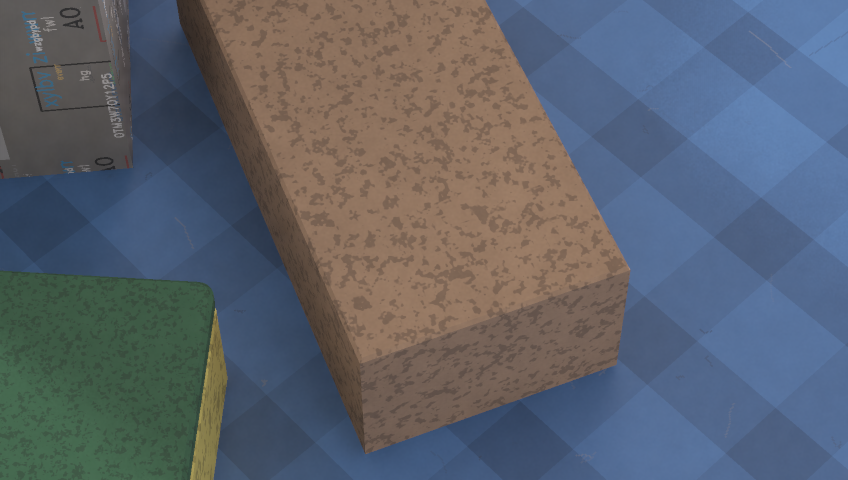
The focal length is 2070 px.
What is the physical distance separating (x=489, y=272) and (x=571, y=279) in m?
0.017

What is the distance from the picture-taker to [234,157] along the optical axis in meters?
0.501

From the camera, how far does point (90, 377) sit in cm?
42.4

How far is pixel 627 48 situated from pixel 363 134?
0.095 meters

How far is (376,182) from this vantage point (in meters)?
0.446

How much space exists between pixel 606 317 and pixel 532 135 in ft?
0.141

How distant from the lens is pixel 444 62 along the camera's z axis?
46.4 cm

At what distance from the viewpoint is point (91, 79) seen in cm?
46.8

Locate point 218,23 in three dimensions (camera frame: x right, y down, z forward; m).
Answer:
(-0.047, -0.049, 0.470)

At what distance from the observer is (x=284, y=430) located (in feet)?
1.509

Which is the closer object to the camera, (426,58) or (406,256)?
(406,256)

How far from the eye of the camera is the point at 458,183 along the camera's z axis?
1.463ft

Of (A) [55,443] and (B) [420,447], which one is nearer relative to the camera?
(A) [55,443]

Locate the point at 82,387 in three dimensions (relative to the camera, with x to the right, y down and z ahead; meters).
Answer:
(-0.070, 0.030, 0.423)

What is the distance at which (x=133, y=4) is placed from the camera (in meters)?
0.527

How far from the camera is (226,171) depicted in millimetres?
499

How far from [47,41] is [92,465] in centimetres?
10.0

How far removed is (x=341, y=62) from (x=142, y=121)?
67mm

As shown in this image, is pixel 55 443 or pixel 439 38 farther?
pixel 439 38

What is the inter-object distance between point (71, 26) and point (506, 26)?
121 millimetres

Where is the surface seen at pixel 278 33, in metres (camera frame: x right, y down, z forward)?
(-0.033, -0.047, 0.469)
